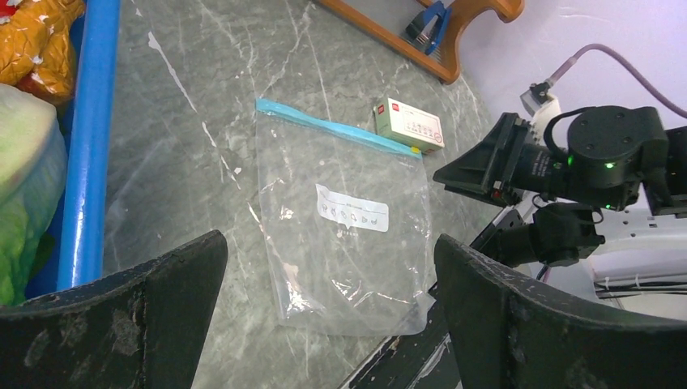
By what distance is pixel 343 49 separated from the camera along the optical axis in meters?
0.546

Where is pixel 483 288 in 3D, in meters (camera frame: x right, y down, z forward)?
(0.039, 0.025, 0.095)

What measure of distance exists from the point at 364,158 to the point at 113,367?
1.432 ft

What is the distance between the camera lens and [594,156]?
307 mm

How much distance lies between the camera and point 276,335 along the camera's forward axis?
0.348 meters

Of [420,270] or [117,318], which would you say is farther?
[420,270]

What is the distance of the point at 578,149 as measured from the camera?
31.4 cm

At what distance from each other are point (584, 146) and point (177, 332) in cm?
35.1

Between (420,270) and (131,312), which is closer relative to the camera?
(131,312)

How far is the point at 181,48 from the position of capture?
1.277 ft

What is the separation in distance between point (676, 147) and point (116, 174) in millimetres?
525

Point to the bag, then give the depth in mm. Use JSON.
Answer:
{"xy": [344, 235], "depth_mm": 434}

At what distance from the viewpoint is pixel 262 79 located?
0.438m

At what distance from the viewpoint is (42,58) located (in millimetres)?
224

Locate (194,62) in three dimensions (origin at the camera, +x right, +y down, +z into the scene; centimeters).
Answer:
(-16.7, -15.1, 39.3)

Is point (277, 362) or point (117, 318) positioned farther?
point (277, 362)

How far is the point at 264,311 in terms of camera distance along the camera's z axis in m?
0.349

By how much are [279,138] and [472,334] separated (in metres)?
0.360
